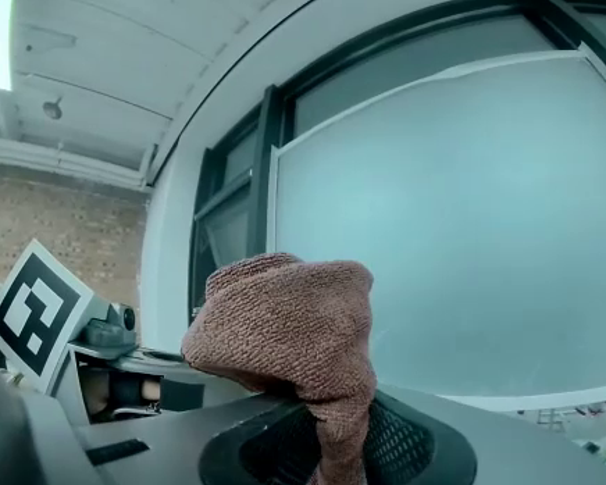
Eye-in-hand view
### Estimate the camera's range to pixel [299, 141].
44.5 in

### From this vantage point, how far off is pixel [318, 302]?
2.9 in

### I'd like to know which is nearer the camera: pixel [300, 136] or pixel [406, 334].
Pixel [406, 334]

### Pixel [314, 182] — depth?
39.1 in

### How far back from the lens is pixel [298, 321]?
2.7 in

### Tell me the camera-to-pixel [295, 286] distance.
2.9 in

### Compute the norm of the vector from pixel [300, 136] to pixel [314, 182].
13.1 in

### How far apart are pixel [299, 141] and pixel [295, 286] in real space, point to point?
47.2 in

